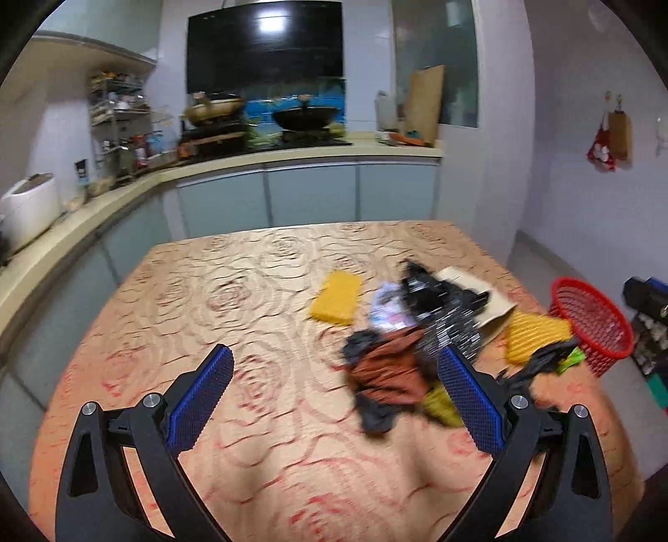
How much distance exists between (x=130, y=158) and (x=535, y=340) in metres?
1.371

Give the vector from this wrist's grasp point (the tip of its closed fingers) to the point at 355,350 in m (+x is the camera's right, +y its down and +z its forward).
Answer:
(0.017, 0.020, 0.057)

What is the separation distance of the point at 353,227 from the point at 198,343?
13.49 inches

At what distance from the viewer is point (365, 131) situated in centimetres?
136.1

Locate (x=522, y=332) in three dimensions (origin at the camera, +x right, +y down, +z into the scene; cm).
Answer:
(19.4, 5.7, 20.7)

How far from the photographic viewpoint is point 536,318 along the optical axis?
0.709 ft

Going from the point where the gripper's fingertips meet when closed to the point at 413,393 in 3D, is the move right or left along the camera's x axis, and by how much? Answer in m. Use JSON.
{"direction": "right", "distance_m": 0.059}

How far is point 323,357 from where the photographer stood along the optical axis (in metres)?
0.235

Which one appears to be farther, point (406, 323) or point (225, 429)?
point (406, 323)

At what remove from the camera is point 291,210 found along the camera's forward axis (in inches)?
38.95

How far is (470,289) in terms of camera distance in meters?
0.226

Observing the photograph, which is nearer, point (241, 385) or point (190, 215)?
point (241, 385)

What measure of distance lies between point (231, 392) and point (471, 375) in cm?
19.5

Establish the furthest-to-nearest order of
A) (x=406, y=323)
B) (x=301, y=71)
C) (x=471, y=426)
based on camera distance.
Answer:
(x=301, y=71), (x=406, y=323), (x=471, y=426)

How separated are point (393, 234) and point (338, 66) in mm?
1199

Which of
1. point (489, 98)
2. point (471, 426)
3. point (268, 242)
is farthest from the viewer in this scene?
point (489, 98)

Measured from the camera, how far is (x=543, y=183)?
1.545 meters

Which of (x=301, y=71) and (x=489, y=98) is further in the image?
(x=301, y=71)

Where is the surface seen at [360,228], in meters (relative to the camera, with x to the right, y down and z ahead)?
(0.050, -0.091, 0.474)

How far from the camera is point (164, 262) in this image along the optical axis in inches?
15.61

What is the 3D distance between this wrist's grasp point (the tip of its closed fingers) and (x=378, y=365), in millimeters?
73

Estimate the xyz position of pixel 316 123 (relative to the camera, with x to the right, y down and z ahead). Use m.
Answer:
(-0.076, -0.691, 1.010)

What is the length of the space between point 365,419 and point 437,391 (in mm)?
55

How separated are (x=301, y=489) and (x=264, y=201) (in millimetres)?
956

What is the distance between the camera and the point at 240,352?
23.9 centimetres

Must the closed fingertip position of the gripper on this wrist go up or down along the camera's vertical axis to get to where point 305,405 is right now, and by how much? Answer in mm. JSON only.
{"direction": "down", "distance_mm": 70}

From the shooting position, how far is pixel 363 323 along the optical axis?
272 mm
